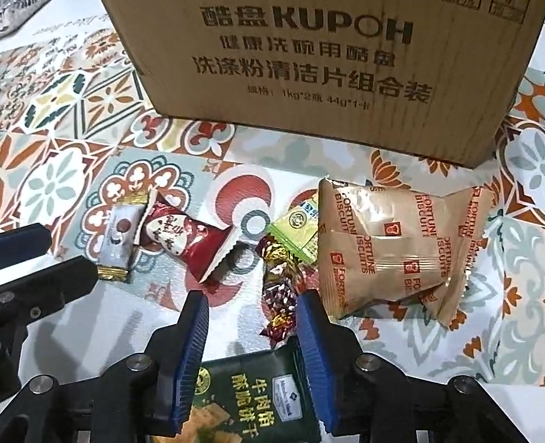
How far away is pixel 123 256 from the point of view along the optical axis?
17.9 centimetres

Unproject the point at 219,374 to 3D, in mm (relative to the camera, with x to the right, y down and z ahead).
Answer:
(-23, 70, 140)

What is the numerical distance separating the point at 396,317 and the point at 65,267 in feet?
0.509

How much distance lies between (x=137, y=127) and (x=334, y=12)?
0.178 metres

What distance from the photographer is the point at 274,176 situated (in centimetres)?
20.2

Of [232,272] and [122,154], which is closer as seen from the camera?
[232,272]

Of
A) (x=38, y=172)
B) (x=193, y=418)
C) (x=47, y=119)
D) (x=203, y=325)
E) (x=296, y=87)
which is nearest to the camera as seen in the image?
(x=203, y=325)

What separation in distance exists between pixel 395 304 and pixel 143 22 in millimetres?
204

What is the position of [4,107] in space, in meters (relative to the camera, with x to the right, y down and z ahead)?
(-0.341, -0.144, 0.307)

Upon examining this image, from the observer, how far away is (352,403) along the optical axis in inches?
2.73

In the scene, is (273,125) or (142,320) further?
(273,125)

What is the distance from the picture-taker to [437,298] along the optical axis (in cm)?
13.8

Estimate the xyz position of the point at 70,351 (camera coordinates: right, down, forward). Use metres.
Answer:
(-0.118, 0.079, 0.161)

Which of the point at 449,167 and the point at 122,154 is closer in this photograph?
the point at 449,167

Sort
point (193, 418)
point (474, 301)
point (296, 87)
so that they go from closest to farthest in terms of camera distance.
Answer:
point (193, 418) < point (474, 301) < point (296, 87)

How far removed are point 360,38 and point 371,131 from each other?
2.58 inches

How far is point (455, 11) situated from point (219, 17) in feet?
0.366

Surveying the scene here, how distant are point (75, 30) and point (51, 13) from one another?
0.723 ft

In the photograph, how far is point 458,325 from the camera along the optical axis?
0.148 meters

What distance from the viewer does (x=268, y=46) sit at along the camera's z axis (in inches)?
6.08

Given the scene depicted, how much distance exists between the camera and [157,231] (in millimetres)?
172

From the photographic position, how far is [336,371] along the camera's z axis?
0.078 m

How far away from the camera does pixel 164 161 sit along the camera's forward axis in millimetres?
219
